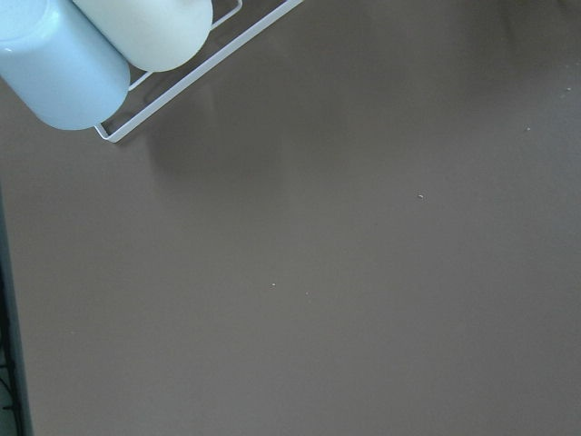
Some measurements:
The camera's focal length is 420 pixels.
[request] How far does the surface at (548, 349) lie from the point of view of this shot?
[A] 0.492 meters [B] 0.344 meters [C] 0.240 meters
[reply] B
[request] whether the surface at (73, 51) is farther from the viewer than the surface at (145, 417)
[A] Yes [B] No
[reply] B
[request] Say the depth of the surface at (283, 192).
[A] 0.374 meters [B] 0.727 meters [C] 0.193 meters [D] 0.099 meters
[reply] A
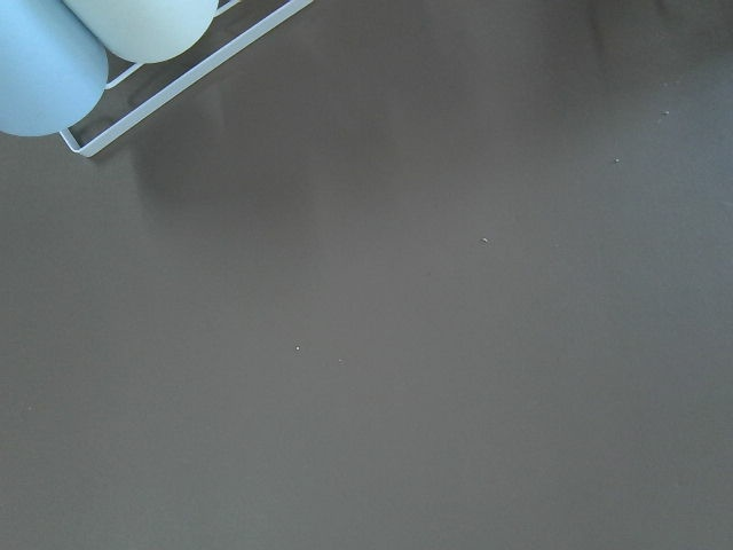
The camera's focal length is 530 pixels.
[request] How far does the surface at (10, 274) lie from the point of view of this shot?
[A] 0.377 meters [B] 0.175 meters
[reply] A
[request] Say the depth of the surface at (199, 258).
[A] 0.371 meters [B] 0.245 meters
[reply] A
